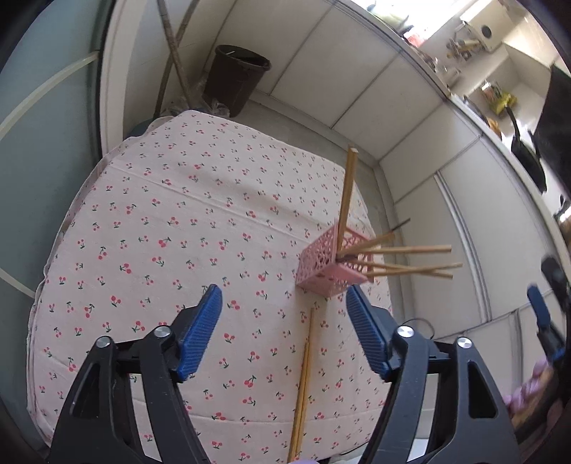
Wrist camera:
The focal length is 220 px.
Query: which of the dark waste bin near (237,80) and the cherry-print table near (171,221) does the camera see from farther away
Result: The dark waste bin.
Query: What distance separates pixel (405,338) from the pink lattice holder near (329,266)? Answer in cm. Round it. Spell it out.
Result: Twenty-one centimetres.
Query: How far do you reckon the dark waste bin near (237,80) is from the cherry-print table near (171,221)? Answer in cm. Round it. Spell it out.
Result: Seventy-three centimetres.
Query: Give me the range from the camera to the pink lattice holder near (329,266). Answer in cm. Round it. Spell it out.
Result: Twenty-eight centimetres.
